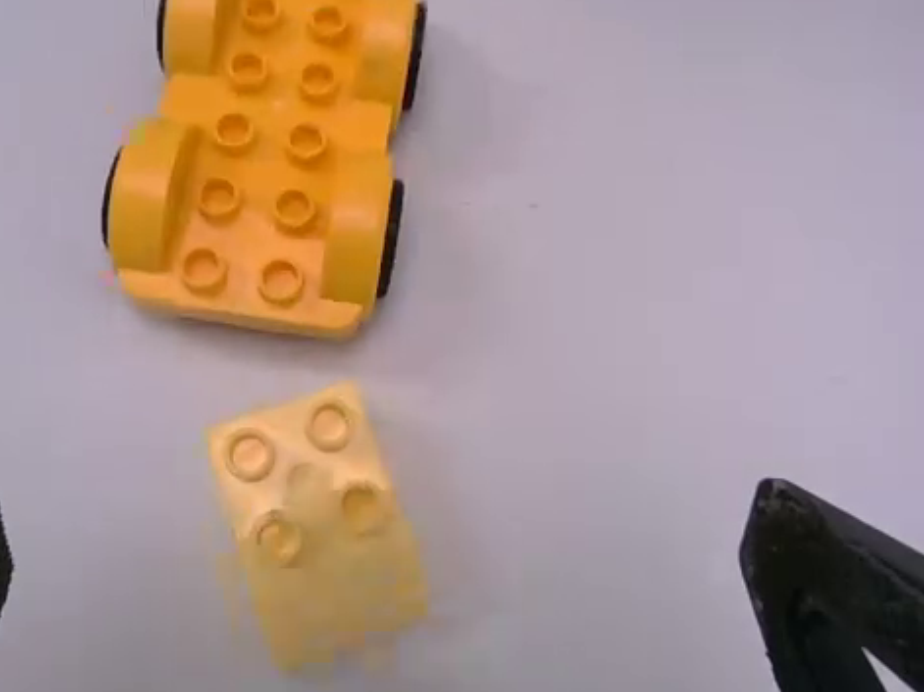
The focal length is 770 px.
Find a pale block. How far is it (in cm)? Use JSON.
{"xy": [312, 526], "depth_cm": 14.7}
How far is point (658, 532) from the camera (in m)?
0.167
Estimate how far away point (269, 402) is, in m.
0.172
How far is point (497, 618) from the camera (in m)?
0.159
